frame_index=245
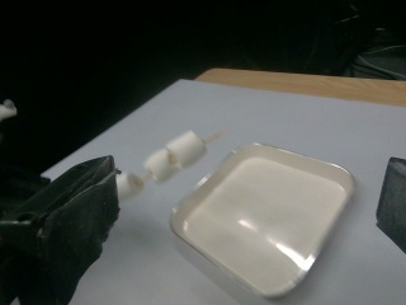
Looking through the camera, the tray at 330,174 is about 10.9 inches away.
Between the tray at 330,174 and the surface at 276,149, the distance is 2.7 inches.
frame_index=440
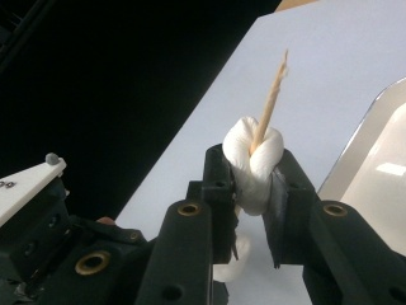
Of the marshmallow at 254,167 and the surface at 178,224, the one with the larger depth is the marshmallow at 254,167.
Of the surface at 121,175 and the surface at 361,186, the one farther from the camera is the surface at 121,175.
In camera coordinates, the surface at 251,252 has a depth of 9.4 inches.
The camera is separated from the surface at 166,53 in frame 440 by 39.2 inches.
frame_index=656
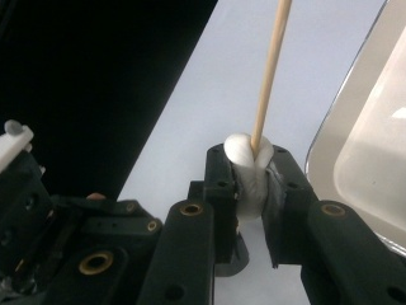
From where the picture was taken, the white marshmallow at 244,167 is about 3.7 inches away.
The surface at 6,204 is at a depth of 4.9 inches.
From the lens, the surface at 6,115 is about 36.1 inches away.
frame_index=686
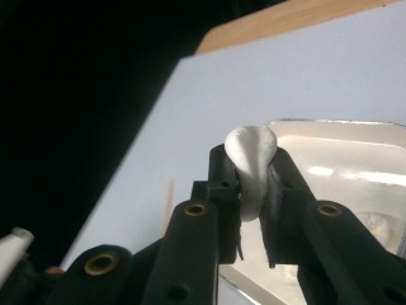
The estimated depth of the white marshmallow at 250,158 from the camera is 3.9 inches.
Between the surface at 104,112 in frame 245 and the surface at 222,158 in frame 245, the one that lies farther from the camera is the surface at 104,112 in frame 245.
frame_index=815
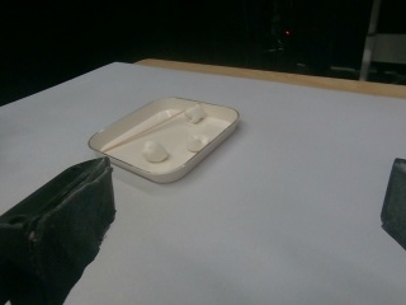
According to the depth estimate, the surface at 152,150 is 12.2 inches from the camera.
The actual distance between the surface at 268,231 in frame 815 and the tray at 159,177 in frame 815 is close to 4.6 inches.
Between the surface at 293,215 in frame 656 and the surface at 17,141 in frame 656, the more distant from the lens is the surface at 17,141 in frame 656.
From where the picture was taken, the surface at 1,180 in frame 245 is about 8.9 inches away.
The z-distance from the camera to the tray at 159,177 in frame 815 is 10.7 inches.
